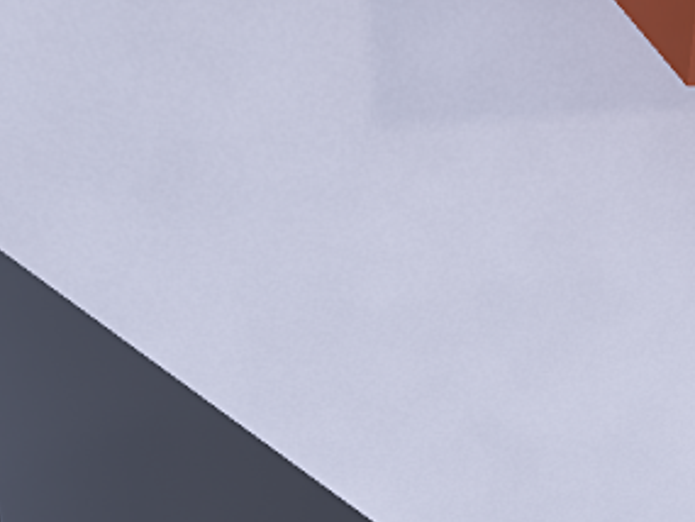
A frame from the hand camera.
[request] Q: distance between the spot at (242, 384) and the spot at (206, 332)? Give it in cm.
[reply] Roughly 1.1 cm.
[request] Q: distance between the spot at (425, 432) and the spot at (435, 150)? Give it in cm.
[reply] Roughly 5.1 cm.
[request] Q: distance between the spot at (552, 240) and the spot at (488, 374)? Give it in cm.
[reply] Roughly 2.6 cm.
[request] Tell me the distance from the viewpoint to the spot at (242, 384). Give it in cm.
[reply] Close to 19.3 cm.
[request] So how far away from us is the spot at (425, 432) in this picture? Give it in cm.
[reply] About 20.2 cm from the camera.
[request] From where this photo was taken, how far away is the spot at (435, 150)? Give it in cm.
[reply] Somewhere near 17.6 cm.
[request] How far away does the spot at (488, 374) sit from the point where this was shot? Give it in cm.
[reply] Its depth is about 19.7 cm.
